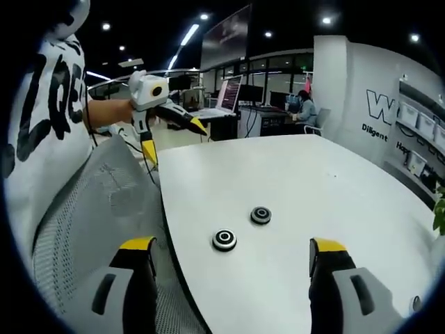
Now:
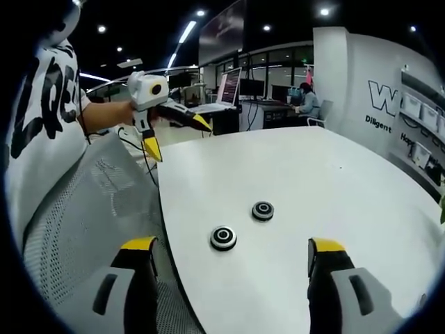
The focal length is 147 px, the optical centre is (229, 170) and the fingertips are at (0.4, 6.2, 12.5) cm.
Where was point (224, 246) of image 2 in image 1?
[225, 247]
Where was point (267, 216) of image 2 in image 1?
[264, 220]
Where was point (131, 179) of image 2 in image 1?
[132, 180]
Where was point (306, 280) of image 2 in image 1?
[307, 280]
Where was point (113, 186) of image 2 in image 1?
[117, 186]
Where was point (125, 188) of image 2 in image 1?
[126, 188]
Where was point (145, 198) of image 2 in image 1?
[146, 199]
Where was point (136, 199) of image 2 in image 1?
[137, 199]
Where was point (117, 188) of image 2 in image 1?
[120, 188]
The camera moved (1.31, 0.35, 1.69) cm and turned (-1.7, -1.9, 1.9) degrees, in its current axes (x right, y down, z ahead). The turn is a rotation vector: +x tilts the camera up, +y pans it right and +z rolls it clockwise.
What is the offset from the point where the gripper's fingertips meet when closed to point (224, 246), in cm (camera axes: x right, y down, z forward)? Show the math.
Same point in image 1: (225, 247)
Lens distortion: small
Without the rotation = (225, 247) rotated by (1.7, 1.9, -1.9) degrees = (232, 242)
Shift in x = 232 - 224 = 8 px, too small to triangulate
Estimated depth: about 20.7 cm
Right of the camera: about -0.8 cm
Down from the camera: about 11.8 cm
From the fingertips = (right, down, depth) - fingertips = (-0.8, 11.8, 20.7) - (0.4, 6.2, 12.5) = (-1.2, 5.6, 8.2) cm
Between the fingers? no
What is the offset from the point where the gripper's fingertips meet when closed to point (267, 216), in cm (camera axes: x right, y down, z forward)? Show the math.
Same point in image 1: (264, 220)
Lens distortion: small
Without the rotation = (264, 220) rotated by (1.7, 1.9, -1.9) degrees = (270, 214)
Shift in x = 270 - 267 = 3 px, too small to triangulate
Estimated depth: about 25.7 cm
Right of the camera: about 7.0 cm
Down from the camera: about 8.4 cm
From the fingertips = (right, down, depth) - fingertips = (7.0, 8.4, 25.7) - (0.4, 6.2, 12.5) = (6.6, 2.2, 13.2) cm
Between the fingers? no
